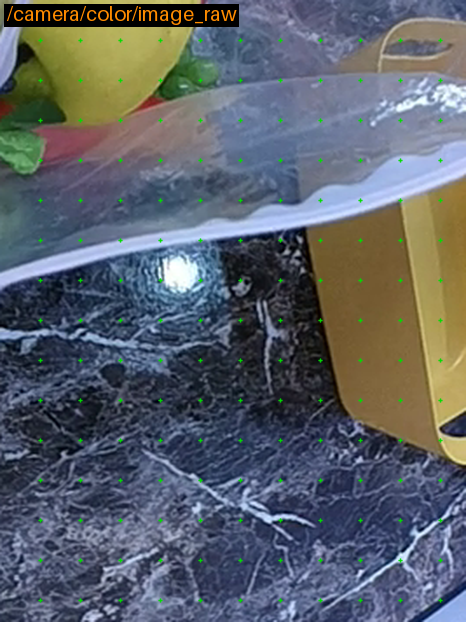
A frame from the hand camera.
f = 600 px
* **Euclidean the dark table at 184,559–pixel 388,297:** 233 mm
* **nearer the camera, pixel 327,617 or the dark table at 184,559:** the dark table at 184,559
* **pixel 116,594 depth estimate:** 379 mm
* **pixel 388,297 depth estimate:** 372 mm
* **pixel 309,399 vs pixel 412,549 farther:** pixel 412,549
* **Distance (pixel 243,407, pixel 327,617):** 224 mm
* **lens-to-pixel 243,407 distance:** 429 mm
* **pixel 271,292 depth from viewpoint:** 439 mm
